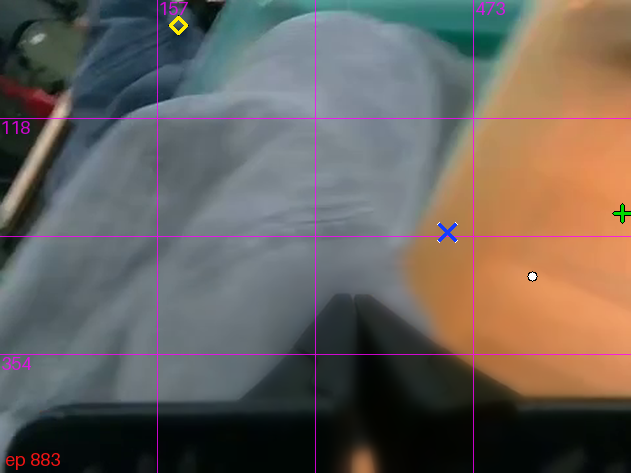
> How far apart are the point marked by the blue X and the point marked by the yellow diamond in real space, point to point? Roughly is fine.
approximately 12 inches
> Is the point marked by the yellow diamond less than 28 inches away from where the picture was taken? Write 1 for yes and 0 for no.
1
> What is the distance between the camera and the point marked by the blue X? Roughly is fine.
approximately 6 inches
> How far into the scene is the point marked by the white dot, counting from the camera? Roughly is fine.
approximately 7 inches
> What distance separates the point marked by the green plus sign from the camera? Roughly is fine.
approximately 6 inches
